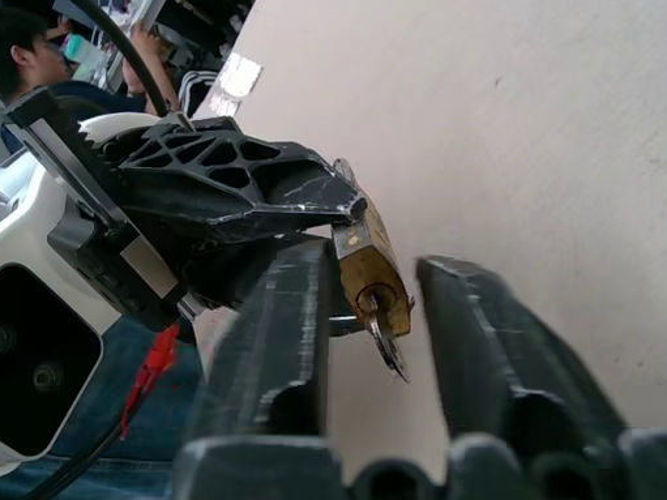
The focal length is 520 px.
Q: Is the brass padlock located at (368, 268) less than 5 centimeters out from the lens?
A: No.
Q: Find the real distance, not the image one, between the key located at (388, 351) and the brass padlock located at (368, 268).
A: Approx. 1.8 centimeters.
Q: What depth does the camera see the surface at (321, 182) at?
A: Approx. 11.1 centimeters.
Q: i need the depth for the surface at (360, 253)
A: Approx. 9.9 centimeters.
